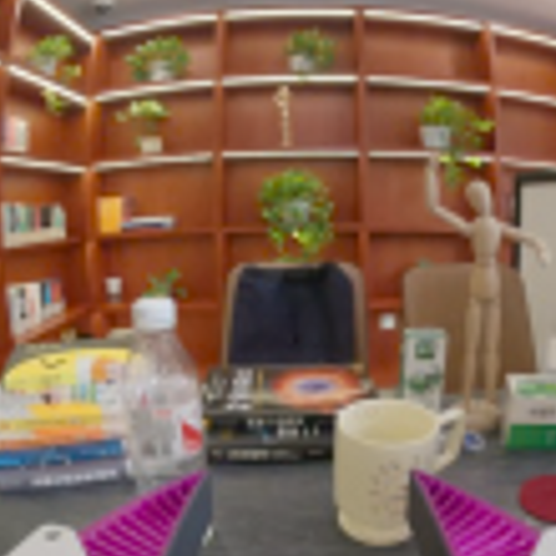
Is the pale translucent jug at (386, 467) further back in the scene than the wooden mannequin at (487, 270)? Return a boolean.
false
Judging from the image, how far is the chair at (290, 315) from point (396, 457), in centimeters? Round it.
84 cm
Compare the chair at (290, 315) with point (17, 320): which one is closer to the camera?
the chair at (290, 315)
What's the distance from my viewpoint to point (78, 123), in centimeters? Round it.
247 cm
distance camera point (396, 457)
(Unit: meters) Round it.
0.31 m
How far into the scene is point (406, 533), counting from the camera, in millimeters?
323 mm
